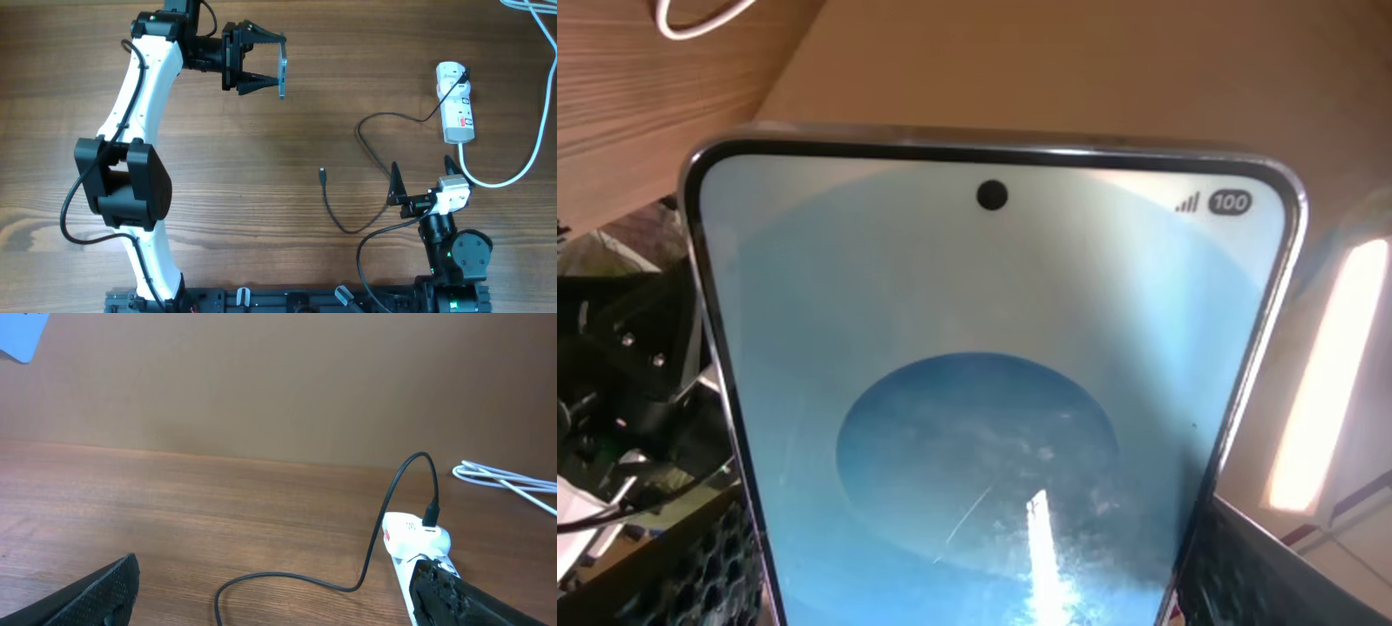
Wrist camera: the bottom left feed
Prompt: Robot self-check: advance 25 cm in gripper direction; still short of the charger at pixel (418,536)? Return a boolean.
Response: False

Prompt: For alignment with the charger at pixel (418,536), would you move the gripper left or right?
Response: Right

